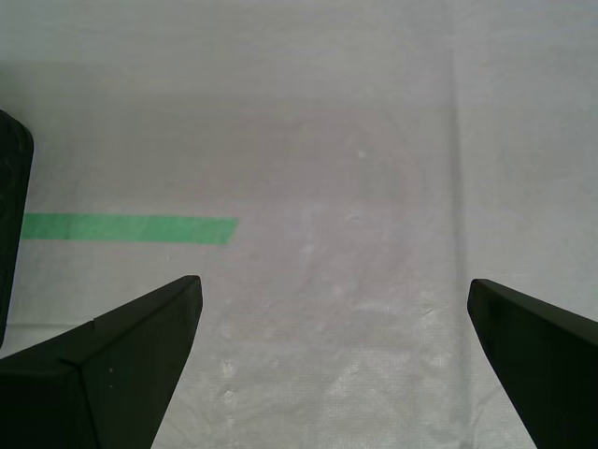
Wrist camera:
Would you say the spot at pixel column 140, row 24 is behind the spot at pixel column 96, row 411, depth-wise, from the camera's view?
Yes
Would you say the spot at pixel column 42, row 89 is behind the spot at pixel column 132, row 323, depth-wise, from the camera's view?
Yes
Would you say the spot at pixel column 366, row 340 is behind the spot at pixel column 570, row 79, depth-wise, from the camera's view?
No
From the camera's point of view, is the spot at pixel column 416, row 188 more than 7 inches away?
Yes
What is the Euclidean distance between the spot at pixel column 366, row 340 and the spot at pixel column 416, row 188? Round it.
5 inches
